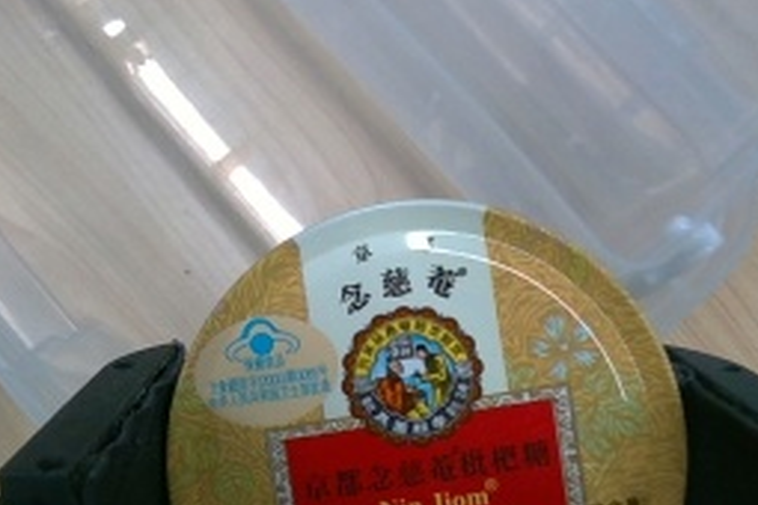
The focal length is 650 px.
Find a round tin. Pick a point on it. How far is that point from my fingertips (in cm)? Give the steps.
Where the fingertips would meet: pixel (409, 378), depth ≈ 11.2 cm
Round tin: pixel (426, 455), depth ≈ 7.7 cm
Forward = object depth − fingertip depth = 7.7 − 11.2 = -3.5 cm
Right of the fingertips ≈ -0.1 cm
Down from the fingertips ≈ 0.7 cm
Total distance = √(forward² + right² + down²) = √((-3.5)² + (-0.1)² + 0.7²) = 3.6 cm
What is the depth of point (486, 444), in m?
0.077
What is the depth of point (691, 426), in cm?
8.2
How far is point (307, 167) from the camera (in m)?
0.272
